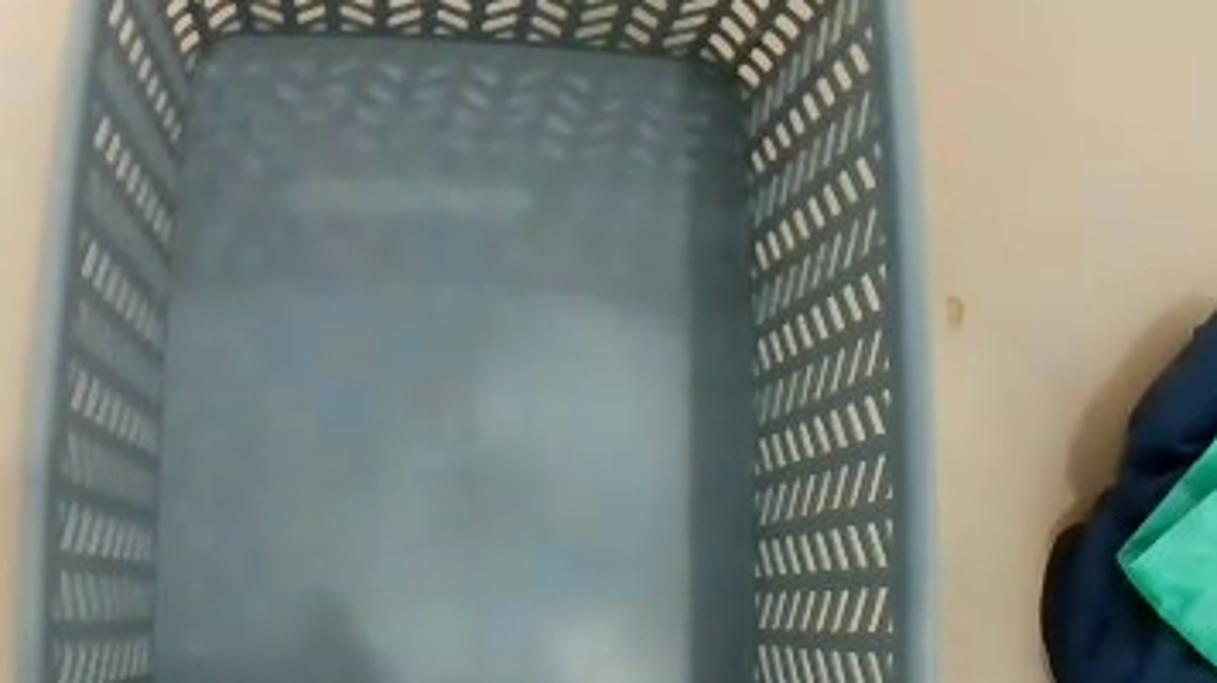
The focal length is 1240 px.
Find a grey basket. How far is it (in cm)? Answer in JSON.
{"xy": [480, 517], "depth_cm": 41.4}
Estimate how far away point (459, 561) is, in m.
0.411
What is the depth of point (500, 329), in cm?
42.2
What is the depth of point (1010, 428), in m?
0.447
